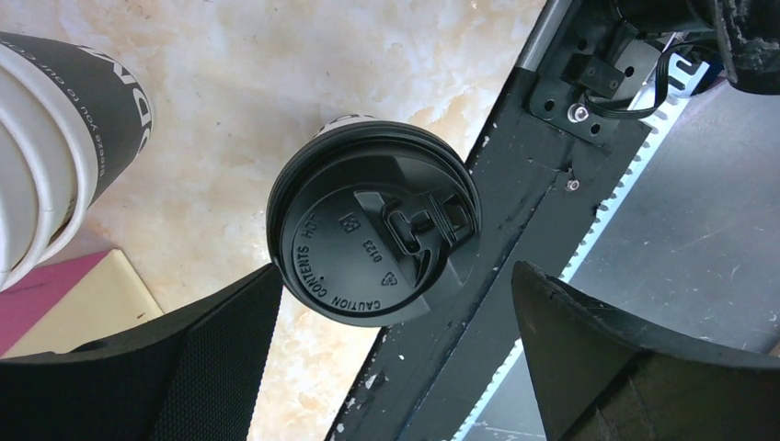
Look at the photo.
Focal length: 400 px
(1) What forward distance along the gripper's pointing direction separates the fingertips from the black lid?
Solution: 13 millimetres.
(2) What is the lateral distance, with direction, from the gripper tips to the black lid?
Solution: 9 millimetres to the left.
